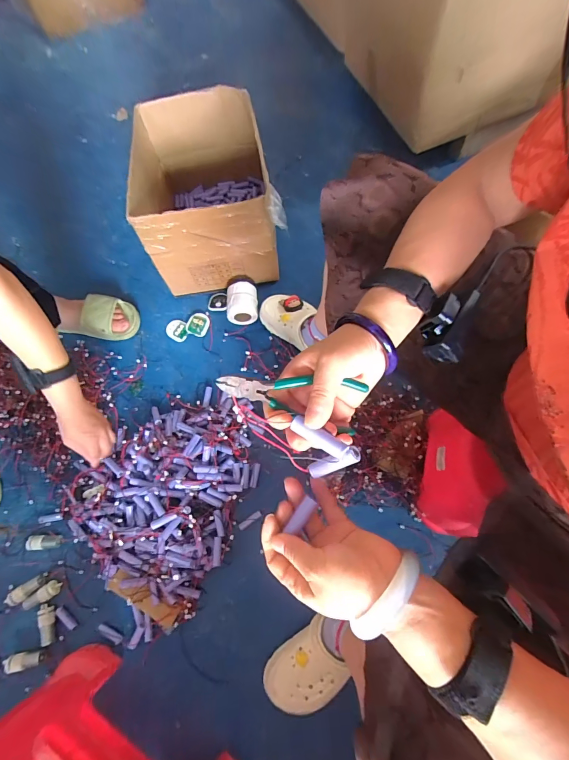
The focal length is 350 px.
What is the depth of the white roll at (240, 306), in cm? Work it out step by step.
Endpoints: (242, 280), (242, 325)
Actual size ≈ 10.9 cm
Size in pixels = 325 - 280 = 45 px
Distance = focal length × actual size / size in pixels = 350 × 10.9 / 45 = 84.8 cm
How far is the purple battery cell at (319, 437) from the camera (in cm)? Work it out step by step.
Endpoints: (291, 422), (343, 453)
Actual size ≈ 5.0 cm
Size in pixels = √((343 - 291)² + (453 - 422)²) = 61 px
Distance = focal length × actual size / size in pixels = 350 × 5.0 / 61 = 28.7 cm
